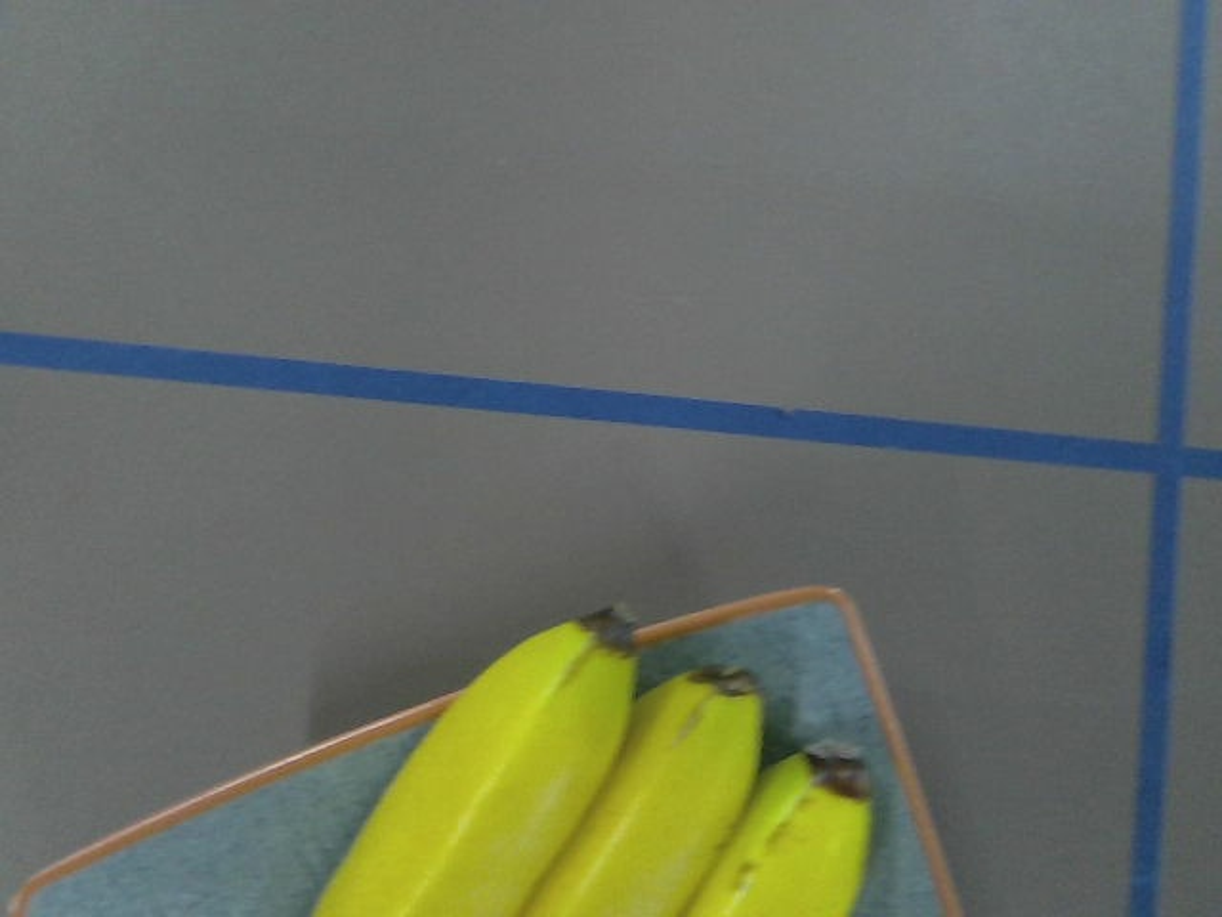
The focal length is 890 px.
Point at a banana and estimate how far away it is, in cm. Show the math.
Pixel: (499, 784)
Edge pixels: (427, 736), (568, 834)
Apparent size = √((568 - 427)² + (834 - 736)²) = 172 px
True size ≈ 3.8 cm
Depth = focal length × true size / apparent size = 890 × 3.8 / 172 = 19.7 cm
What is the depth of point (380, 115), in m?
0.285
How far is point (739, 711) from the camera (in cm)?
20.2
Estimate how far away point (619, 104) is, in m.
0.292
